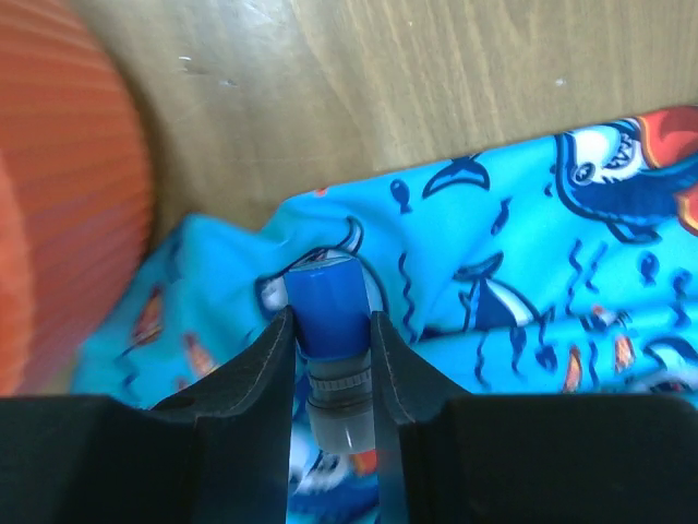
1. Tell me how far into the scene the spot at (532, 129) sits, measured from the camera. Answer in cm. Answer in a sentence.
Looking through the camera, the spot at (532, 129) is about 17.2 cm away.
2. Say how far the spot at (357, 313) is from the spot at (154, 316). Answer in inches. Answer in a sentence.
From the spot at (357, 313) to the spot at (154, 316) it is 2.9 in.
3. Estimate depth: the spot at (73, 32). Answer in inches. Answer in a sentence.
The spot at (73, 32) has a depth from the camera of 4.6 in.
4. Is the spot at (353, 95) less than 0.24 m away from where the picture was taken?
yes
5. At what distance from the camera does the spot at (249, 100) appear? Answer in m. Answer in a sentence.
The camera sees the spot at (249, 100) at a depth of 0.160 m.
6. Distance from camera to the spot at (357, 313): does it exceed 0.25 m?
no
